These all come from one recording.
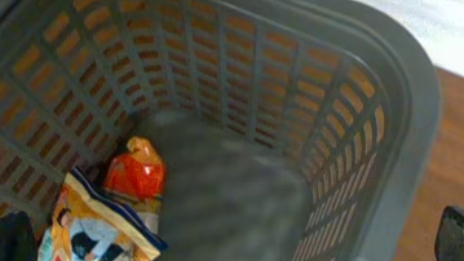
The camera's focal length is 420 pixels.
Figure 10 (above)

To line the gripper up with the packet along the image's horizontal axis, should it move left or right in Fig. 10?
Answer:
Left.
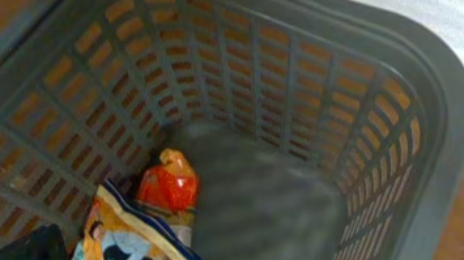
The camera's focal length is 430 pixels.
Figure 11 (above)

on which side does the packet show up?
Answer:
Left.
